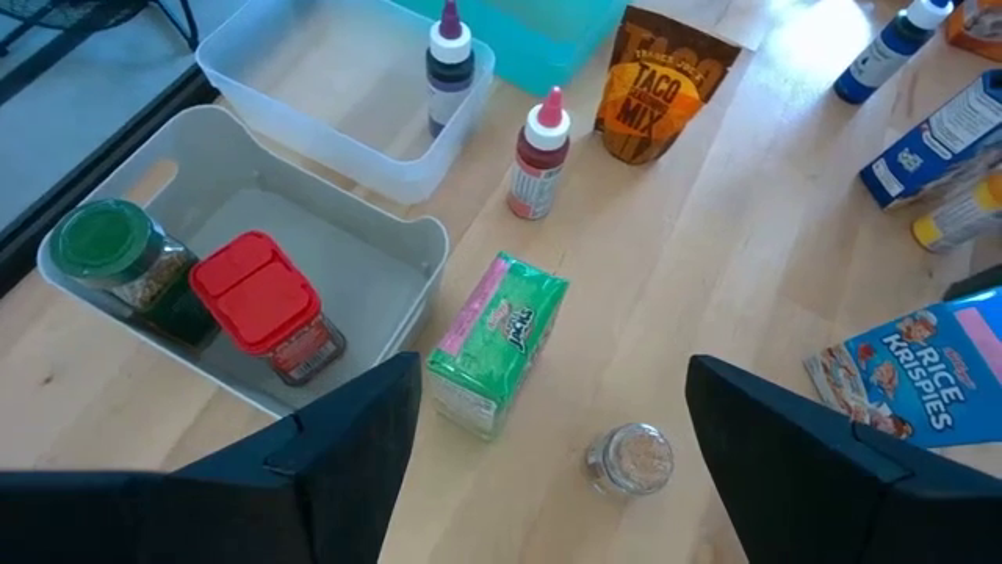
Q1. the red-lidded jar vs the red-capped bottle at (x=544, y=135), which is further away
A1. The red-capped bottle.

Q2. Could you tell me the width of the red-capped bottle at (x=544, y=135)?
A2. Roughly 1.3 inches.

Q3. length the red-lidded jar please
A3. Roughly 3.7 inches.

